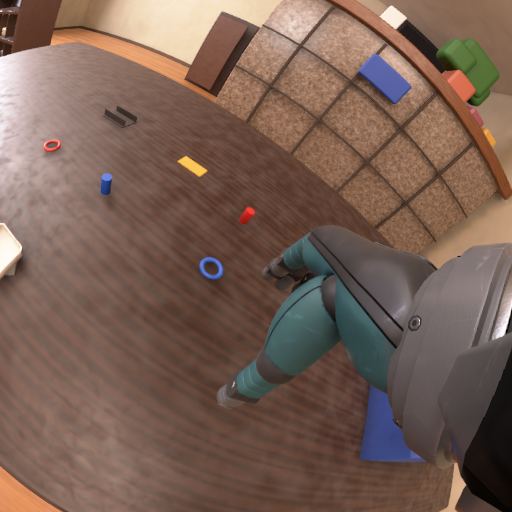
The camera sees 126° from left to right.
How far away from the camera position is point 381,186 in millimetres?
1682

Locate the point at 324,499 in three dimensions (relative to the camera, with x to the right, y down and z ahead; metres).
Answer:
(0.122, 0.432, 0.235)

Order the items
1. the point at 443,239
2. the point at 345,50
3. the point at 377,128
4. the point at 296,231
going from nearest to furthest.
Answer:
1. the point at 296,231
2. the point at 345,50
3. the point at 377,128
4. the point at 443,239

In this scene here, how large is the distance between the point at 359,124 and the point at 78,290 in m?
1.874

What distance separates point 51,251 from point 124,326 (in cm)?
16.4

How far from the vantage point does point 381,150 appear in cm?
146.6

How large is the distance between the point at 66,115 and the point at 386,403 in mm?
1029

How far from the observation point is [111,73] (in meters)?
0.599

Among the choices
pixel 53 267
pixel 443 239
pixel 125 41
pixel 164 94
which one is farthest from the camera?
pixel 125 41

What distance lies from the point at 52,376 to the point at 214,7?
542.6 centimetres

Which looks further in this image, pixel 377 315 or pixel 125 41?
pixel 125 41

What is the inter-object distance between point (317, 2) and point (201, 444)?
7.184 feet

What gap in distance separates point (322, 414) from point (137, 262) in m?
0.414

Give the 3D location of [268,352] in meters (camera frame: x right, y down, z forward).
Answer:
(0.006, 0.044, 0.099)

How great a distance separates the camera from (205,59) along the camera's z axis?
256.7 centimetres

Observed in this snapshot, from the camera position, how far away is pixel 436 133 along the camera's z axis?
4.005 ft

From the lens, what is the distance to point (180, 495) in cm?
17.0

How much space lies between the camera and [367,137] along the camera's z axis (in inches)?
58.10

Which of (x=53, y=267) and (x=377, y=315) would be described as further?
(x=53, y=267)

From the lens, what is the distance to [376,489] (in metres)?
0.277

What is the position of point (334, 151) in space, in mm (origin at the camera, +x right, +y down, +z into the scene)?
(622, -828, 1643)

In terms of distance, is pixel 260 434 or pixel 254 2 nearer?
pixel 260 434

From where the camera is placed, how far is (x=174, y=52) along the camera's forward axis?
3329mm
